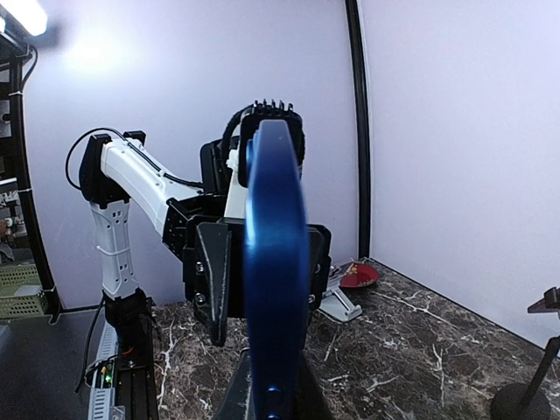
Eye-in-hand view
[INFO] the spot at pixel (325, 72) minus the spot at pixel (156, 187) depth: 521 mm
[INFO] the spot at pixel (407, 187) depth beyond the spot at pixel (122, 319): 279 mm
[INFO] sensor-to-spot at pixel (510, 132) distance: 477 mm
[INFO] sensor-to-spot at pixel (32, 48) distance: 534 mm
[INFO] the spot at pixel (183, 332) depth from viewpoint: 631 mm
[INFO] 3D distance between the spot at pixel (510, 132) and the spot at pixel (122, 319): 890 mm
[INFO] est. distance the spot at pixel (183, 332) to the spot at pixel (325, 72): 836 mm
